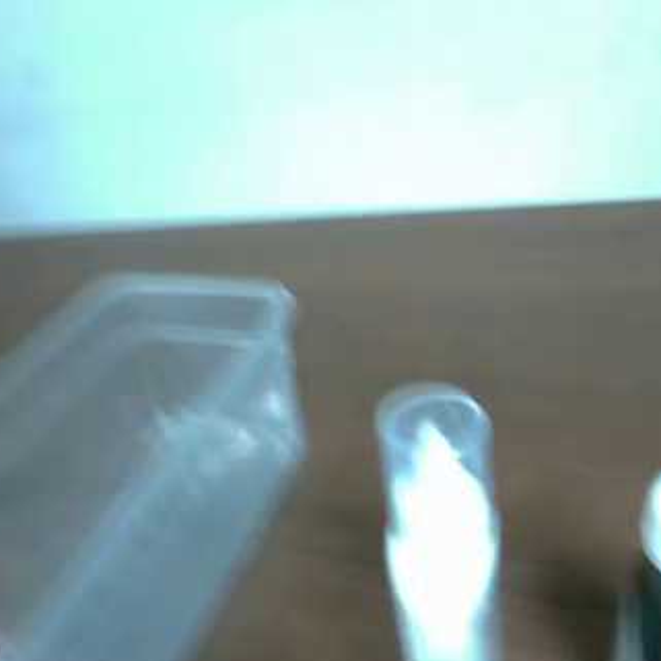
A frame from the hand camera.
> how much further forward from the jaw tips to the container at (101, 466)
Around 282 millimeters forward.
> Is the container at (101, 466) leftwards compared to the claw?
yep
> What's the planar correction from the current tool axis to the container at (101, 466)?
The gripper should go 120 millimeters left and 158 millimeters down.
